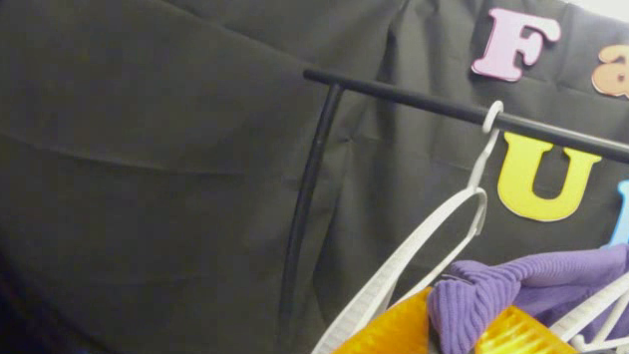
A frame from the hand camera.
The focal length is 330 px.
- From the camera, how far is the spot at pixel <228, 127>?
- I'd estimate 32.3 in.
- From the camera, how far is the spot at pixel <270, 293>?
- I'd estimate 41.5 in.
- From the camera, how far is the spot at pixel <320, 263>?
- I'd estimate 44.2 in.
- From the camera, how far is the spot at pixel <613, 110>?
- I'd estimate 27.0 in.
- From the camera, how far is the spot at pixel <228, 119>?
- I'd estimate 32.0 in.
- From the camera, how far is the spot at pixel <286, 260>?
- I'd estimate 18.4 in.
